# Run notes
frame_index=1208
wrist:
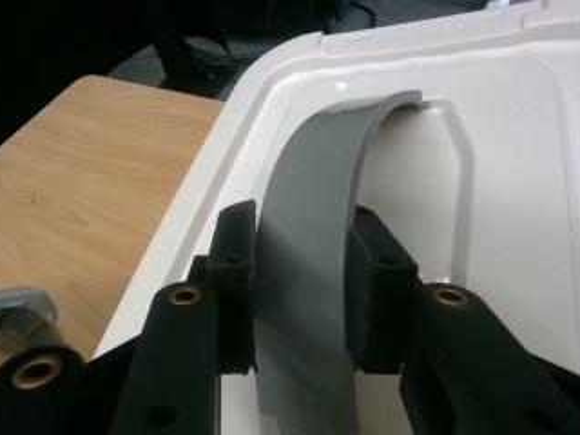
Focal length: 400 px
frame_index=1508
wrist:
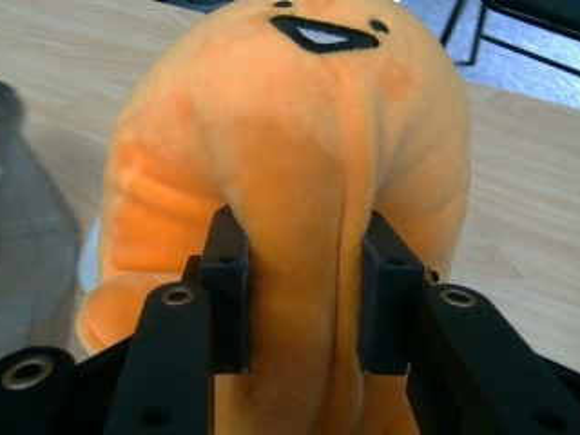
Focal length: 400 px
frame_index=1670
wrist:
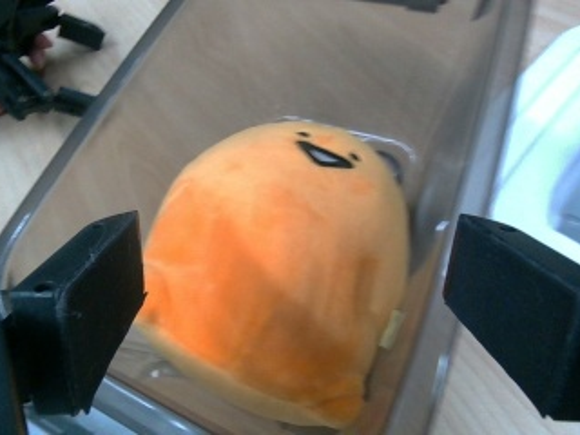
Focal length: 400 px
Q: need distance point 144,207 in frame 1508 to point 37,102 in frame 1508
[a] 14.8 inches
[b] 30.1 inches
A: [a]
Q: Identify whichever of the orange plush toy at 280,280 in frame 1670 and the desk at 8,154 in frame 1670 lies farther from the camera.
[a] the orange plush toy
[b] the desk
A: [b]
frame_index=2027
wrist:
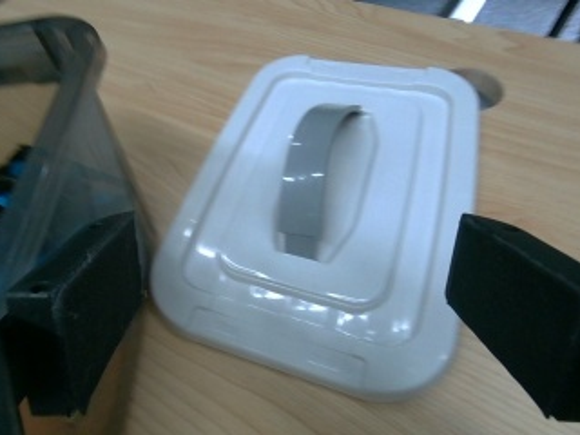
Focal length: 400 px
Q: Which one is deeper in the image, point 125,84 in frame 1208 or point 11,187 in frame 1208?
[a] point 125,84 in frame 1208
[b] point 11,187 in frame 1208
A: [a]
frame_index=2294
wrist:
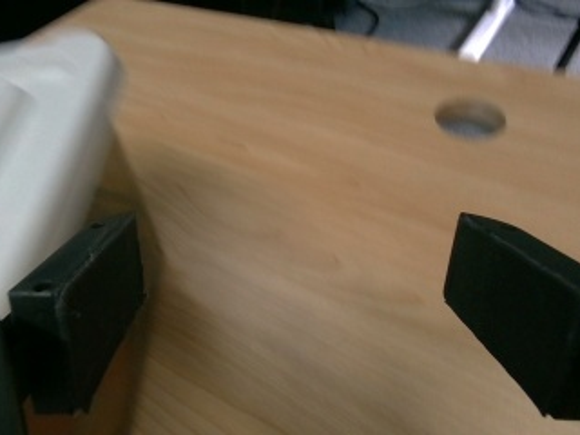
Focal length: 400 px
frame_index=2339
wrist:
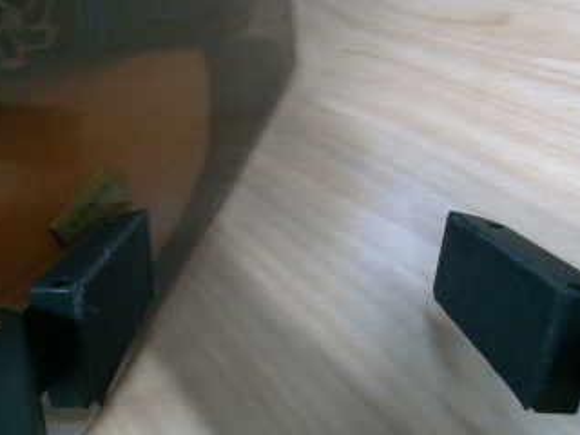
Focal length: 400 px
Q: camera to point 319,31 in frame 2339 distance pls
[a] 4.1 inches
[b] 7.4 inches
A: [b]
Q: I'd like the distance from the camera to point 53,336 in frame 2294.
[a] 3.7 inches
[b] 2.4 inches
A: [b]
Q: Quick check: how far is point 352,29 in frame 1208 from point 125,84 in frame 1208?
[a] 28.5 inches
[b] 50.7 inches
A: [b]
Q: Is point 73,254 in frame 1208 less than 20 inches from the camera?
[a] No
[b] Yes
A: [b]
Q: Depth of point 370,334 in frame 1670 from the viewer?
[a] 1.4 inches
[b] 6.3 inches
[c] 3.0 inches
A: [b]
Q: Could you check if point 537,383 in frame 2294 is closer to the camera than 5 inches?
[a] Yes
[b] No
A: [a]
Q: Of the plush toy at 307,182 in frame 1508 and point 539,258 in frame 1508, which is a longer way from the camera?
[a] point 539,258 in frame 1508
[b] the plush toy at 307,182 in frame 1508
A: [a]
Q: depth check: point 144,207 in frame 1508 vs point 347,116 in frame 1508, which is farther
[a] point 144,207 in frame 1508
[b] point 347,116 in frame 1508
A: [a]
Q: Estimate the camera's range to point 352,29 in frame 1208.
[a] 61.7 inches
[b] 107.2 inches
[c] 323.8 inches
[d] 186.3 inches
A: [a]
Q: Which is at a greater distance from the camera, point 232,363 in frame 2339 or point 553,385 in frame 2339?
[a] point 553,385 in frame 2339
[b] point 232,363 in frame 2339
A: [b]
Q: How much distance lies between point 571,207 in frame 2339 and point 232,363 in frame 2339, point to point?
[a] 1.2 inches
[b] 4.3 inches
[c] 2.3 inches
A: [b]
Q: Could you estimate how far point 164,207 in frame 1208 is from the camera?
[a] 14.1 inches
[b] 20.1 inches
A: [a]
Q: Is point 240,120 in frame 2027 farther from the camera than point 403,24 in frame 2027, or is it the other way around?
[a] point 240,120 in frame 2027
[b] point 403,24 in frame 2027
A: [b]
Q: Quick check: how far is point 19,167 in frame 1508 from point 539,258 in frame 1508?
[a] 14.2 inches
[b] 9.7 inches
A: [a]
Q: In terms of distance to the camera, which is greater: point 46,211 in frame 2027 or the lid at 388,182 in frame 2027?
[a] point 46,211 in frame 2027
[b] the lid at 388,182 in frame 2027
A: [b]
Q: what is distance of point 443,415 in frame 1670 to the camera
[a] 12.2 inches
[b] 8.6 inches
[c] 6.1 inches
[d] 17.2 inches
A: [b]
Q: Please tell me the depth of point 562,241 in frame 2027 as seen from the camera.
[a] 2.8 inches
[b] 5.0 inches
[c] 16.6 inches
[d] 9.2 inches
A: [d]
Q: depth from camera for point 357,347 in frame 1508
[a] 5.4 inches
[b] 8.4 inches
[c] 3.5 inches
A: [c]
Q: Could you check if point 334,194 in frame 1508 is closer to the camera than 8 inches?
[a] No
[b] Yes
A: [b]
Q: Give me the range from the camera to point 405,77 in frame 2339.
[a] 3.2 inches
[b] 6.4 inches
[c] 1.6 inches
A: [b]
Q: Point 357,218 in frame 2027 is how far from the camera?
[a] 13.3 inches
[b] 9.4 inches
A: [b]
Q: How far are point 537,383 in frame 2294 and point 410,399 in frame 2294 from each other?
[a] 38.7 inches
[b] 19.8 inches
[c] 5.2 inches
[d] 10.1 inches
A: [c]
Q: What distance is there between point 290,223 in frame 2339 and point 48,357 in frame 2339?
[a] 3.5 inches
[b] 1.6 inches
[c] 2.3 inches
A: [a]
